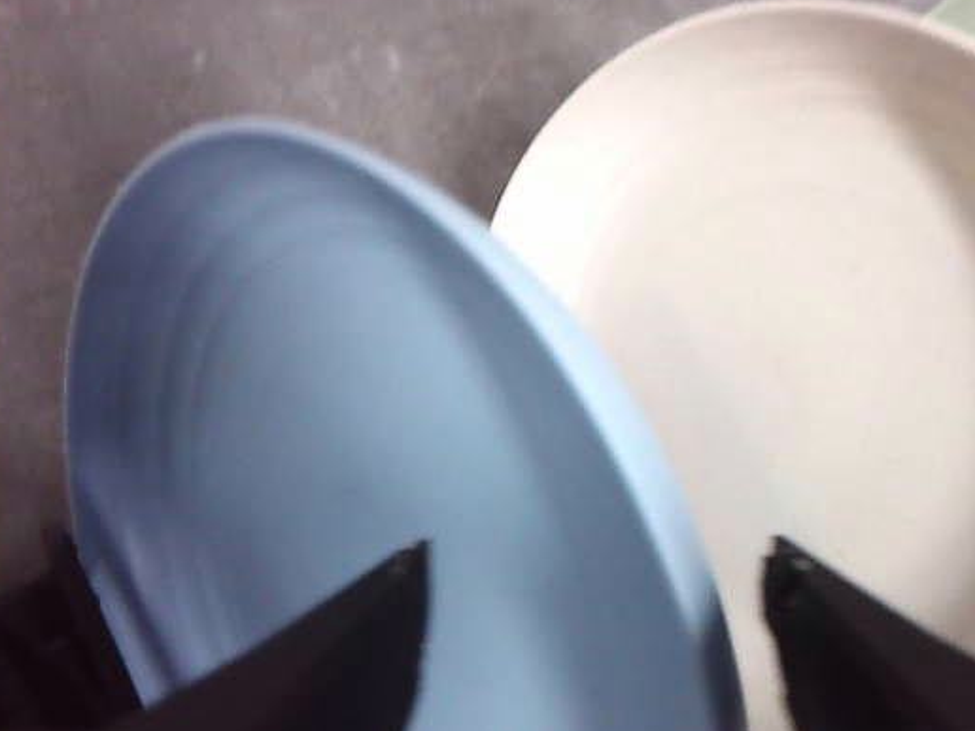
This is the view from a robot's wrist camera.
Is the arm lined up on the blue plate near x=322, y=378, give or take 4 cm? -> no
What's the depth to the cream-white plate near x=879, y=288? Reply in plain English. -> From where the picture was taken, the cream-white plate near x=879, y=288 is about 21.1 cm away.
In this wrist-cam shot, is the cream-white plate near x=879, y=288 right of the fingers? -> yes
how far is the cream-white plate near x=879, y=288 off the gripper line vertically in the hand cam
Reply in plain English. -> The up/down move of the end effector in its own frame that lines it up with the cream-white plate near x=879, y=288 is 2.2 cm up.
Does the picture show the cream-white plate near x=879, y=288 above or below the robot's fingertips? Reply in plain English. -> The cream-white plate near x=879, y=288 appears above the robot's fingertips in the picture.
